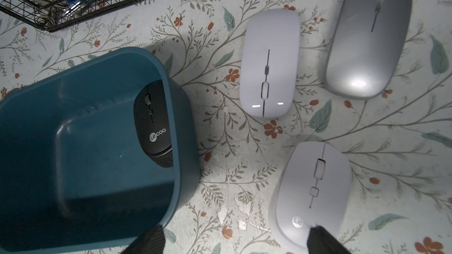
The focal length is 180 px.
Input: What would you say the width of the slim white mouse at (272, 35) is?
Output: 0.056 m
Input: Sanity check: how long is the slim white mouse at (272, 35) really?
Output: 0.110 m
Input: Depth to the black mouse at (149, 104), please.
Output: 0.198 m
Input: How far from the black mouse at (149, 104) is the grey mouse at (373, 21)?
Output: 0.232 m
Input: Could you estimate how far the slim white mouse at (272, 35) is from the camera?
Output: 0.181 m
